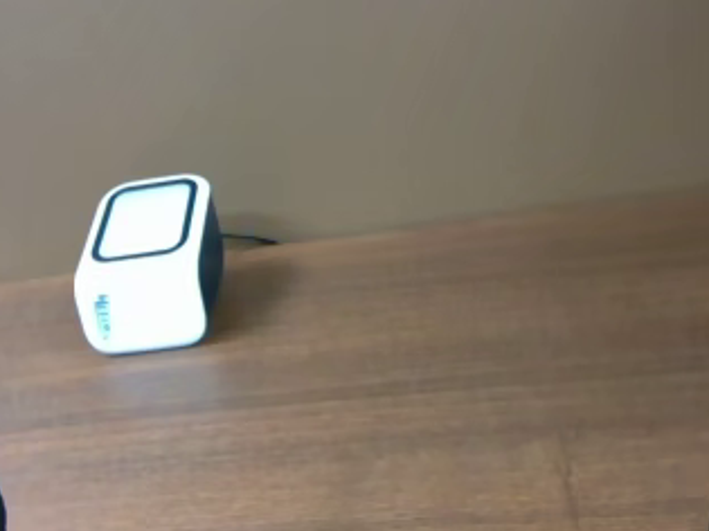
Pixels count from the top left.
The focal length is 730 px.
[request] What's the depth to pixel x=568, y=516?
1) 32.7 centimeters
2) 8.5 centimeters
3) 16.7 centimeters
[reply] 1) 32.7 centimeters
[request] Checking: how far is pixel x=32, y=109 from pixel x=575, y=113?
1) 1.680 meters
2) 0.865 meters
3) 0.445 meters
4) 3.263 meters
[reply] 3) 0.445 meters
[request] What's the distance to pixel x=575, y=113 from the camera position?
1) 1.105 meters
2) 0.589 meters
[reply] 2) 0.589 meters
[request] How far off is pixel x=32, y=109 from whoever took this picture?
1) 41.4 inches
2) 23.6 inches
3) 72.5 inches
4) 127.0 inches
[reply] 2) 23.6 inches
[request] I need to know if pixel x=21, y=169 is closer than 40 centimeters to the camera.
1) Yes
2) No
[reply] 2) No
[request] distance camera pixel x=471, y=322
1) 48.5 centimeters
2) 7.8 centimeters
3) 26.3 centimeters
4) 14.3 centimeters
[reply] 1) 48.5 centimeters
